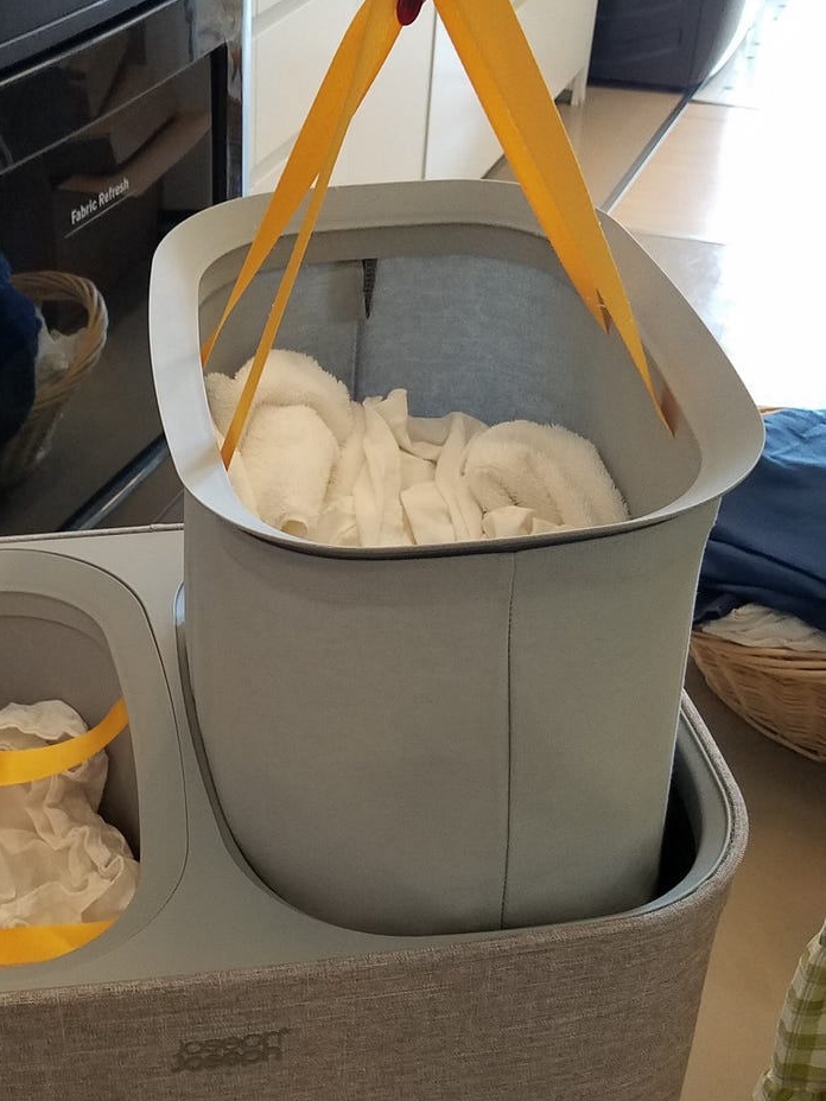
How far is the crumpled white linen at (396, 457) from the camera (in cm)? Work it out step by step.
Endpoints: (248, 414), (625, 521)
Physical size ≈ 19.2 cm
Apparent size = √((625 − 248)² + (521 − 414)²) = 392 px
Focal length ≈ 1450 px
Depth = focal length × physical size ÷ apparent size = 1450 × 19.2 ÷ 392 = 71.0 cm
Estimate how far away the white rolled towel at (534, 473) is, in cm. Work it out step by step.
Endpoints: (463, 479), (613, 480)
Physical size ≈ 7.2 cm
Apparent size = √((613 − 463)² + (480 − 479)²) = 150 px
Depth = focal length × physical size ÷ apparent size = 1450 × 7.2 ÷ 150 = 69.6 cm
